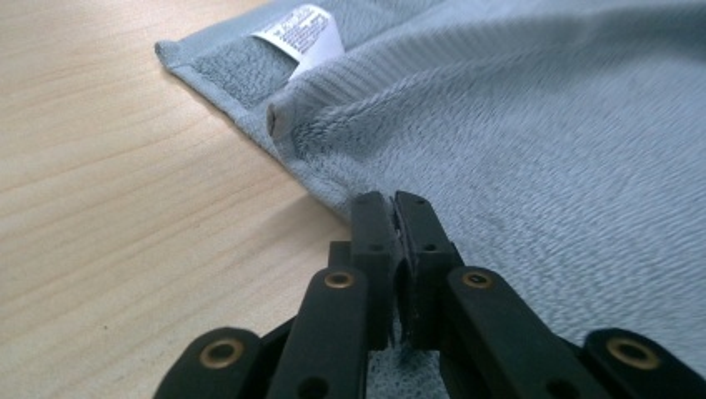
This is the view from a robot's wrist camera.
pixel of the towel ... (540,167)
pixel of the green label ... Not found
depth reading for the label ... 16.7 centimeters
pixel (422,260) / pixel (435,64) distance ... 11.6 centimeters
